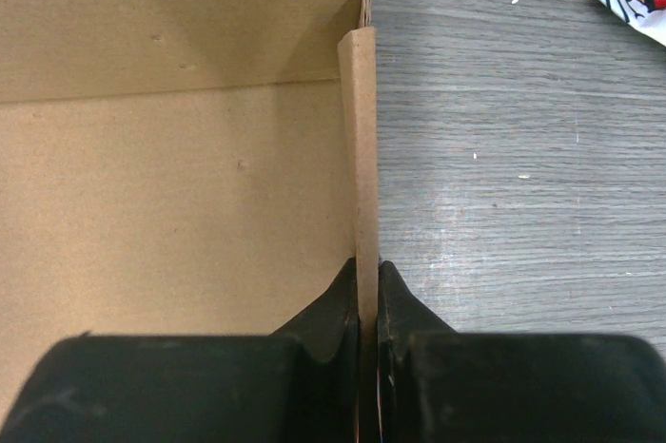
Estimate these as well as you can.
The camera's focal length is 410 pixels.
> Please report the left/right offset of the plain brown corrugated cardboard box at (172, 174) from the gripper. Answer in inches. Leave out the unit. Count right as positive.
-2.6
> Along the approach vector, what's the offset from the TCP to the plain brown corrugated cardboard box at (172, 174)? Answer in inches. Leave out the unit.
0.7
